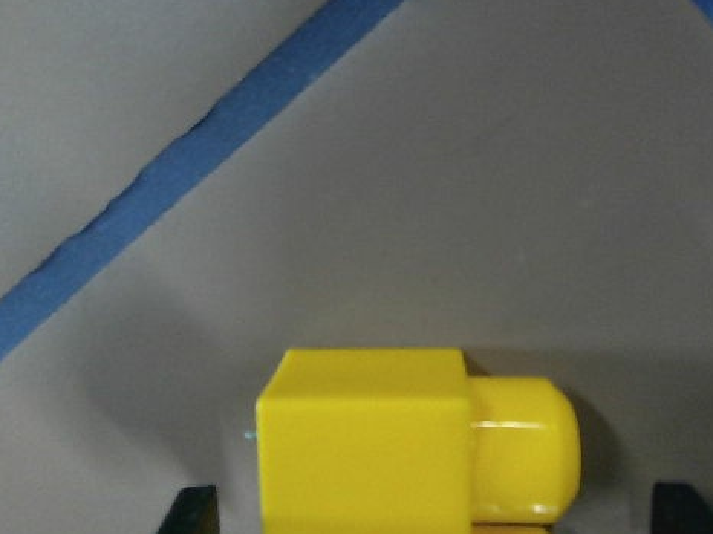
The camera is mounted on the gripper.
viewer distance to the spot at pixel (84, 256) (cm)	15.5
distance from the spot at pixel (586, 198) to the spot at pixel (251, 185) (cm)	6.9
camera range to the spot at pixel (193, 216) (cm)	15.1
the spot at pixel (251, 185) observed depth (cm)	14.8
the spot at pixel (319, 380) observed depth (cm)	13.4
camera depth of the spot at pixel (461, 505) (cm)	12.4
